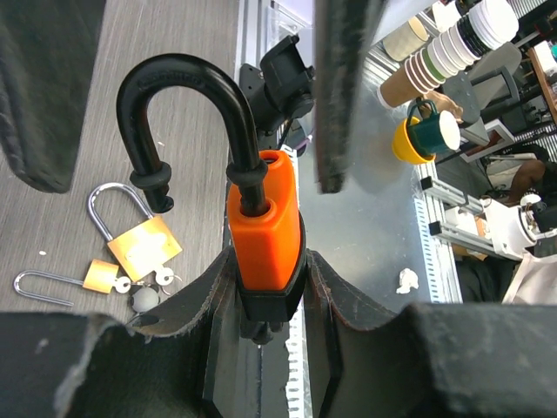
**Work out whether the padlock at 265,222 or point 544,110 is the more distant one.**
point 544,110

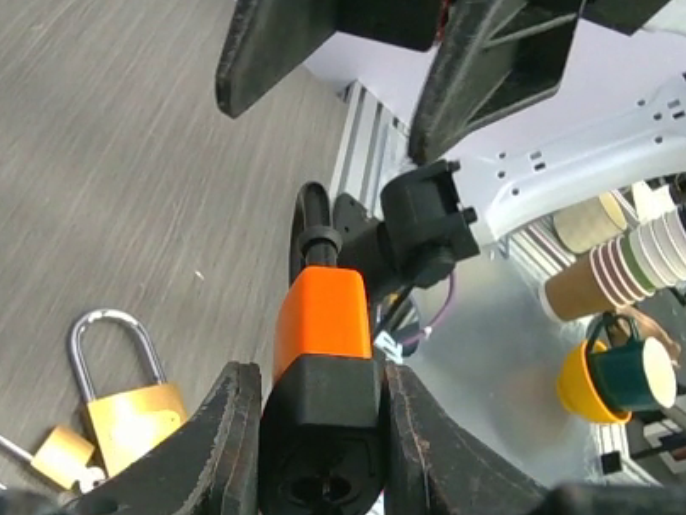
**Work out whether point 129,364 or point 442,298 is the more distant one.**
point 442,298

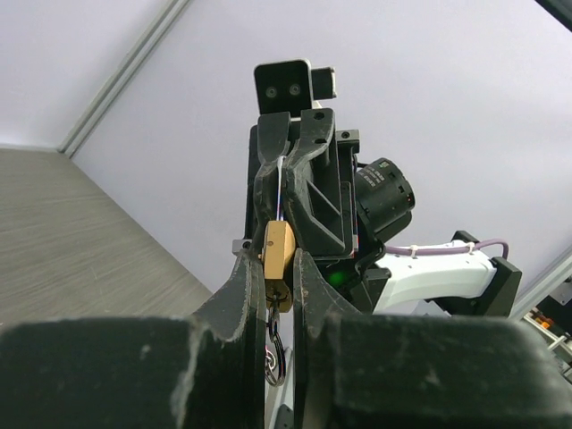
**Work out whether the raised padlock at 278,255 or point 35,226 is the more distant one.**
point 35,226

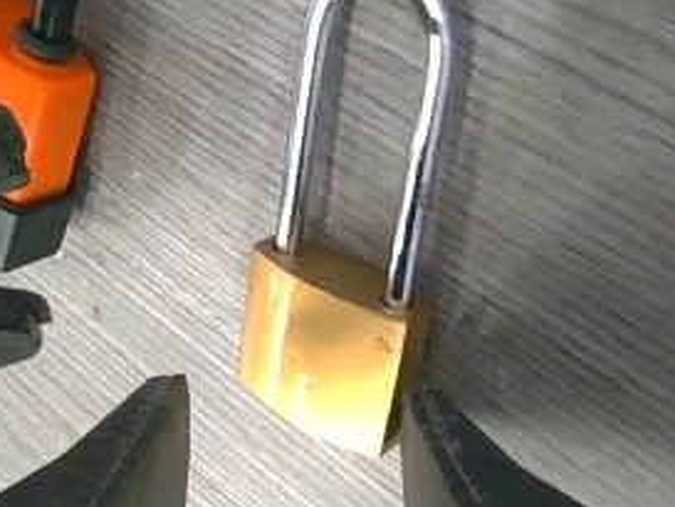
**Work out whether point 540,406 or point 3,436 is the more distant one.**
point 3,436

